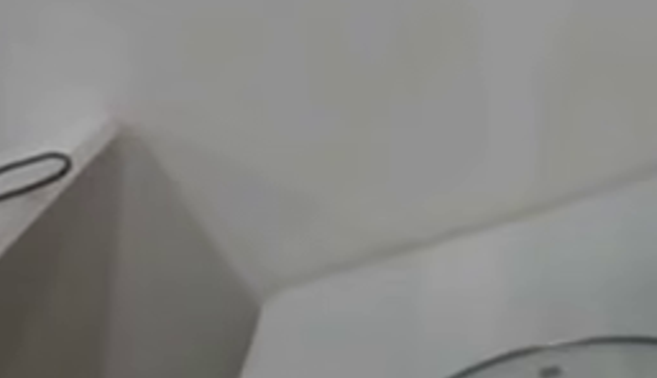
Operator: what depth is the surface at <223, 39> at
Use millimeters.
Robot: 687 mm.
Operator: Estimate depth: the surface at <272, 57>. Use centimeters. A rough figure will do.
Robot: 69 cm, roughly.
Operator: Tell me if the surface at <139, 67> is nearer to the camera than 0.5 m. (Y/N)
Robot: N.
